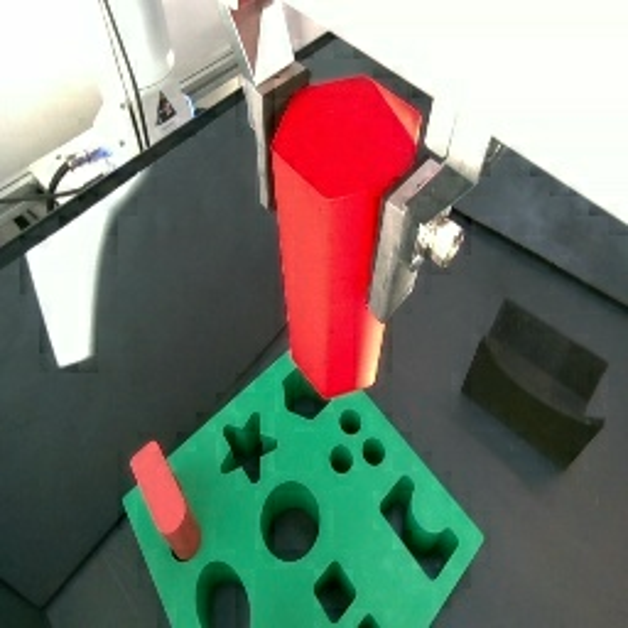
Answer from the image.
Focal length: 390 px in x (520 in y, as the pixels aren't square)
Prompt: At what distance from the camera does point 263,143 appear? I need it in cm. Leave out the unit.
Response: 13.9

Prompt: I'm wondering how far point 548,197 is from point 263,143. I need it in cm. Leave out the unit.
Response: 55.7

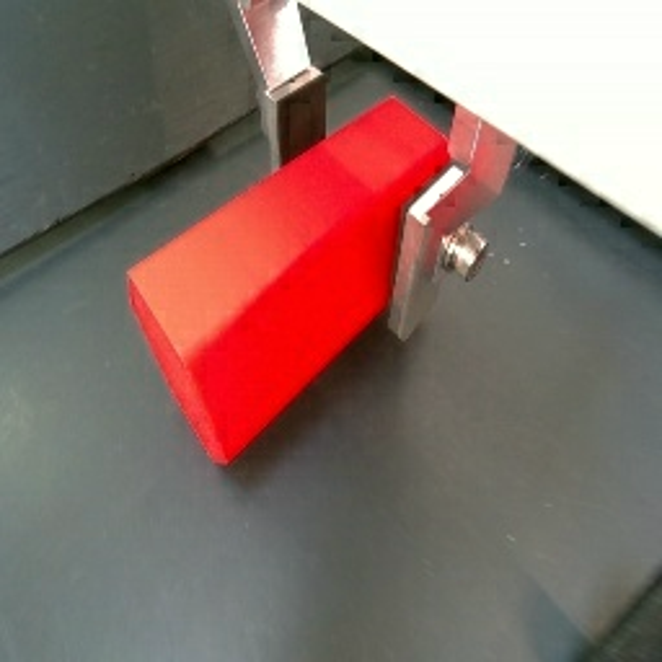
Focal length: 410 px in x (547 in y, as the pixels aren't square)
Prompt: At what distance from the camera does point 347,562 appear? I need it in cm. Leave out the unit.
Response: 11.8

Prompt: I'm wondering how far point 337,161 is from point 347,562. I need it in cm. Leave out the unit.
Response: 9.3

